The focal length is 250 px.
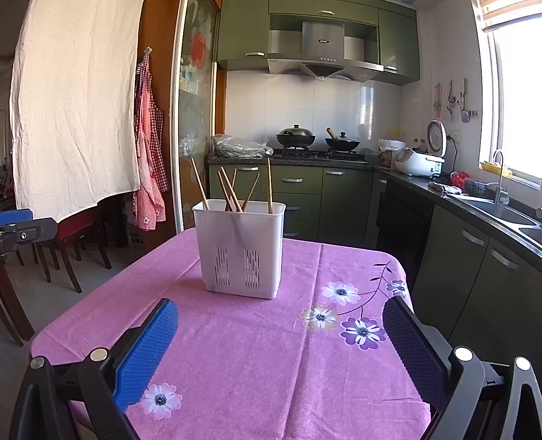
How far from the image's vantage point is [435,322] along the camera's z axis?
89.0 centimetres

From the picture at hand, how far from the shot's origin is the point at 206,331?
1.128 ft

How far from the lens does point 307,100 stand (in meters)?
2.165

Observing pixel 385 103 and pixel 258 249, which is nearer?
pixel 258 249

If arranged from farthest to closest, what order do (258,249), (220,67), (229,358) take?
(220,67) → (258,249) → (229,358)

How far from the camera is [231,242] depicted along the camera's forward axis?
0.395m

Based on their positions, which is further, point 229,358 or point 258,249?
point 258,249

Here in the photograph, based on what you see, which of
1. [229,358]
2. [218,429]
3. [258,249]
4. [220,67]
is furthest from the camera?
[220,67]

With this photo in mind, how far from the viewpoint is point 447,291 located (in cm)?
83.8

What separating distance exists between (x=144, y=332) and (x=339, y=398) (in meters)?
0.263

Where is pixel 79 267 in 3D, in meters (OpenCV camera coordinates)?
(-1.693, 0.387, 1.724)

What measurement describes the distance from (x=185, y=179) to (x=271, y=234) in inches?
50.76

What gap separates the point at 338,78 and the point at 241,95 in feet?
3.068

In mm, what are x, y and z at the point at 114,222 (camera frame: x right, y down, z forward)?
(-1507, 2, 2093)

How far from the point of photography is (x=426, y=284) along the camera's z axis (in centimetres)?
101.6

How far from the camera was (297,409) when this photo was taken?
8.82 inches

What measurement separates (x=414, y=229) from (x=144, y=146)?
149.6 centimetres

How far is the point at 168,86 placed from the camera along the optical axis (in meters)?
1.190

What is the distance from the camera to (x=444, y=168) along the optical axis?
4.891 ft

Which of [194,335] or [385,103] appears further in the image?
[385,103]

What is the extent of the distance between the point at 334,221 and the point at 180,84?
4.925 feet

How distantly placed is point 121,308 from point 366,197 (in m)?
1.860

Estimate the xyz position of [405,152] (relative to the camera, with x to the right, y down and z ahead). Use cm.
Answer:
(88.2, -45.7, 146.0)
